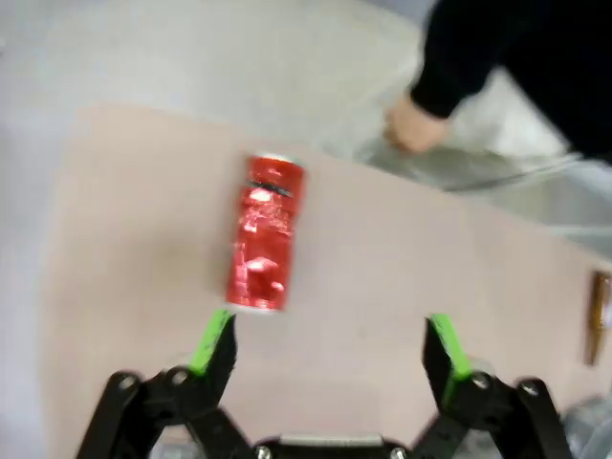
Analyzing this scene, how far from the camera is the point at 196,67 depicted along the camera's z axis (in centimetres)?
108.9

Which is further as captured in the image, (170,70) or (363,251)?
(170,70)

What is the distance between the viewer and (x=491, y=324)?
1.384 ft

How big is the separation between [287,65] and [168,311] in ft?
3.756

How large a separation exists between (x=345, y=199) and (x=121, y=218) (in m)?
0.220

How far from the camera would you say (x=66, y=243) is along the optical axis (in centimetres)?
26.5

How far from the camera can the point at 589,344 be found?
1.756ft

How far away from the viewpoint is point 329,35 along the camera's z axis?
1.258 m

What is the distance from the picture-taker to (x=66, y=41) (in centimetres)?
92.8

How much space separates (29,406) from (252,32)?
1322 mm

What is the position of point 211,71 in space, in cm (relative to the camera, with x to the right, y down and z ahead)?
(-33.3, -57.9, 110.7)

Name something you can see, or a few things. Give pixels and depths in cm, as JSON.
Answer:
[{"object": "red can", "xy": [264, 233], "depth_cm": 27.9}]

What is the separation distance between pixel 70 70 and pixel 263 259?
1.208m

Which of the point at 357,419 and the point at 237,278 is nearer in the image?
the point at 237,278

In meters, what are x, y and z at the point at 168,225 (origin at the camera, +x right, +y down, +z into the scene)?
(-0.124, -0.009, 0.298)

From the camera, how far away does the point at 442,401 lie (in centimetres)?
10.1

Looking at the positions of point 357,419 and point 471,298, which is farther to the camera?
point 471,298

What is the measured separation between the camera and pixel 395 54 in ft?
4.447
